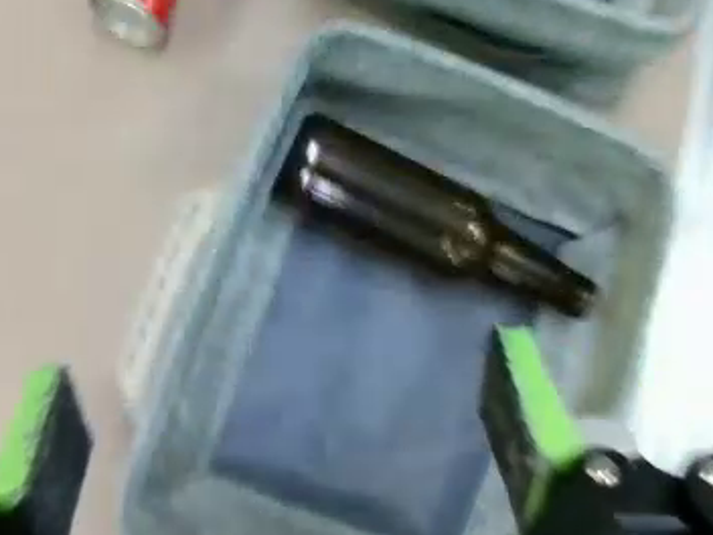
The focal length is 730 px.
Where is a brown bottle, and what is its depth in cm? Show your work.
Pixel: (345, 179)
Endpoints: (423, 262), (461, 185)
Apparent size = sqrt((461 - 423)^2 + (262 - 185)^2) = 86 px
Physical size ≈ 4.5 cm
Distance from the camera = focal length * physical size / apparent size = 730 * 4.5 / 86 = 38.2 cm
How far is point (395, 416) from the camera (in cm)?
39.3
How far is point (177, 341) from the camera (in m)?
0.333
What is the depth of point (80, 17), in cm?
45.3
